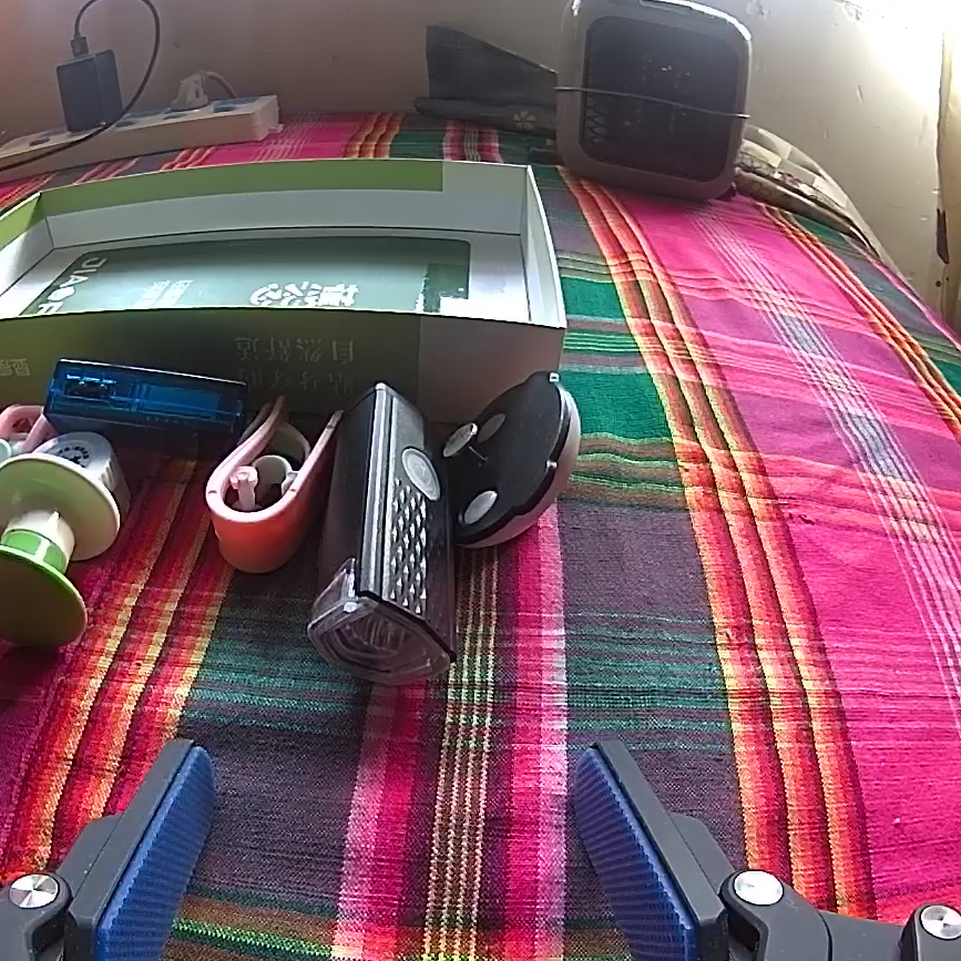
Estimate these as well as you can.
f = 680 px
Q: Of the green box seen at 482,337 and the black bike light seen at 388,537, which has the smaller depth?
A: black bike light
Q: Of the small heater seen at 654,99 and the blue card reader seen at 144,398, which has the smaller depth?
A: blue card reader
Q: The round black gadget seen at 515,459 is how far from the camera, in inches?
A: 5.7
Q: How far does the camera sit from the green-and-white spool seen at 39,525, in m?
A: 0.133
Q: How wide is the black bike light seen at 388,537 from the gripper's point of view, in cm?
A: 2.6
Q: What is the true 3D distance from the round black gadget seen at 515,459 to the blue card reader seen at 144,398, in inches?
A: 3.6
